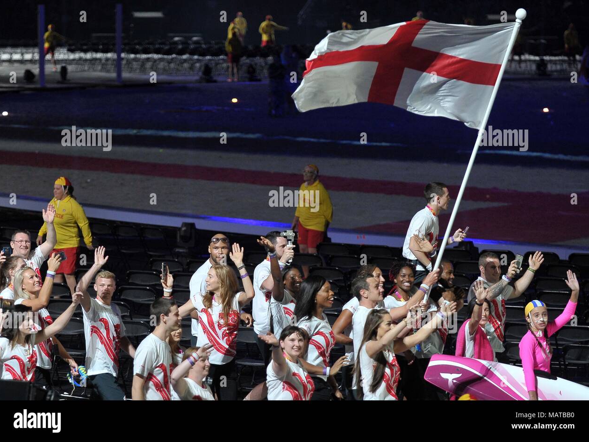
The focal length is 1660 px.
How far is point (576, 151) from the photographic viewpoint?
4141 centimetres

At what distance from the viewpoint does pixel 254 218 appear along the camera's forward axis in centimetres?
3062

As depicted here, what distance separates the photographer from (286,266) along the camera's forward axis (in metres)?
16.1

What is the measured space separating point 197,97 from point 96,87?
21.7 feet

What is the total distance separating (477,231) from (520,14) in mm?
15356

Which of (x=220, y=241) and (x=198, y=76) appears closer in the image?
(x=220, y=241)

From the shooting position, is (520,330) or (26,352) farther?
(520,330)

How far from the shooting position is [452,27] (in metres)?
16.2

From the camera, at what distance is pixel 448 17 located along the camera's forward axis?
7075 cm

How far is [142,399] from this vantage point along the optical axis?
12.1m

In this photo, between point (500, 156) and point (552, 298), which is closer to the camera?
point (552, 298)

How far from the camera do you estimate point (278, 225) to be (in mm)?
29437

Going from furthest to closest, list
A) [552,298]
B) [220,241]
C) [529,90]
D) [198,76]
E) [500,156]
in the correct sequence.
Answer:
[198,76] > [529,90] > [500,156] > [552,298] > [220,241]

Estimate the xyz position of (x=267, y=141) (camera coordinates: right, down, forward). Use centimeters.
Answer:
(-72, -211, 4434)

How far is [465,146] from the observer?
143ft

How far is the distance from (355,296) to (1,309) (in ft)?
10.4

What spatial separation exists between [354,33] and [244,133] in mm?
29712

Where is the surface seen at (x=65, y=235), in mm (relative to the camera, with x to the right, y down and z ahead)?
(-2976, 182, 21515)

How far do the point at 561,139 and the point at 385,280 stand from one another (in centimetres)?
2161

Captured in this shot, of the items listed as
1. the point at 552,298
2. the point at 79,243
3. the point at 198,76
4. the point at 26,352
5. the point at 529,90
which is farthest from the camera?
the point at 198,76

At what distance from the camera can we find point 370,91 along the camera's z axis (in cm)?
1659

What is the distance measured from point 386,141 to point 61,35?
116ft

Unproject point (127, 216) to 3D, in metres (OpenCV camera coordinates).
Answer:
(-3.10, -0.08, 30.83)
